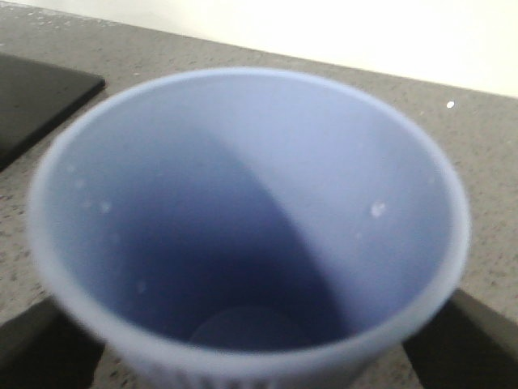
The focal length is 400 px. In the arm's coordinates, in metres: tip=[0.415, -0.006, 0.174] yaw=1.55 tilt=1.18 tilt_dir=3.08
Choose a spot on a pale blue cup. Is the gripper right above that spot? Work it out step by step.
Pale blue cup: at (244, 220)
Where the gripper would land: (253, 367)
Error right in the image ≈ -0.008 m
Error up in the image ≈ 0.027 m
Image right, in the arm's axes = (cos(yaw), sin(yaw)) = (cos(1.55), sin(1.55)) = (0.021, 1.000)
Image up, in the arm's axes = (-sin(yaw), cos(yaw)) = (-1.000, 0.021)
Move = error right × image right + error up × image up = -0.008 × (0.021, 1.000) + 0.027 × (-1.000, 0.021) = (-0.027, -0.007) m
Goal = tip + move = (0.415, -0.006) + (-0.027, -0.007) = (0.388, -0.013) m
Distance to move = √((-0.027)² + (-0.007)²) = 0.028 m
Lined up (within 0.02 m)? 0.028 ≥ 0.02, so no
